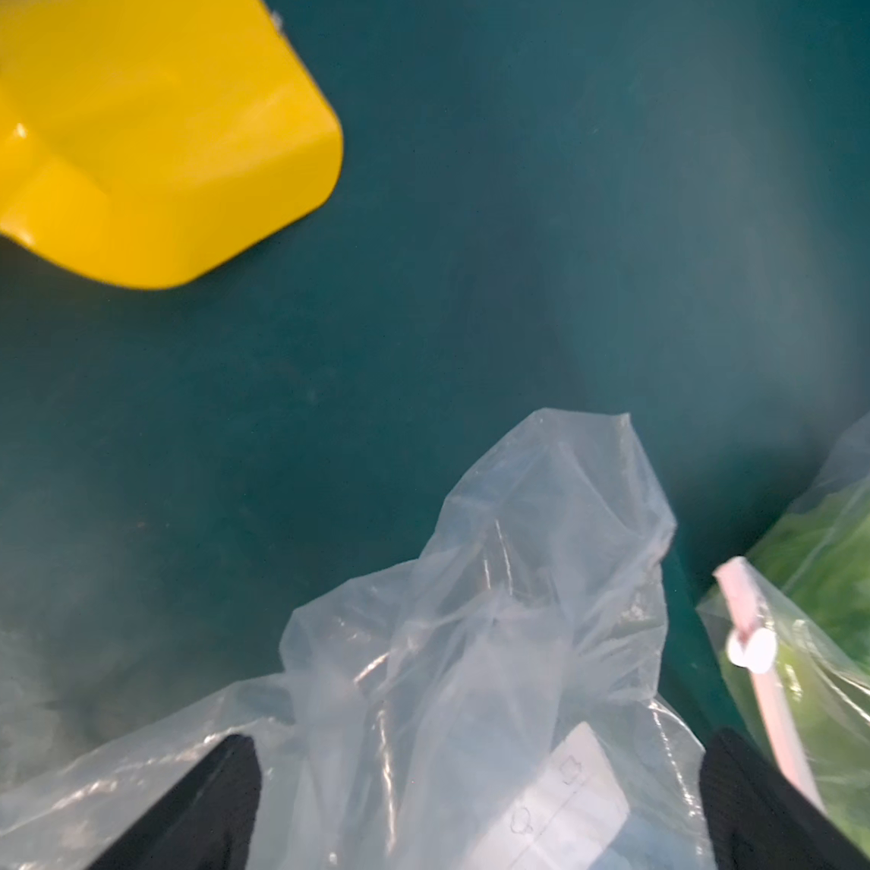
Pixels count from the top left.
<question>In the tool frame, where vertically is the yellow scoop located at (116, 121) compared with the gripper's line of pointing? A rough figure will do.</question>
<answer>up by 10cm</answer>
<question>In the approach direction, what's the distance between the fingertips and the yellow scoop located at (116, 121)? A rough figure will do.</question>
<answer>7cm</answer>
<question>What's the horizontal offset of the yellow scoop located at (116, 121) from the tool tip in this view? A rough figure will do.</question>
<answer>left by 8cm</answer>
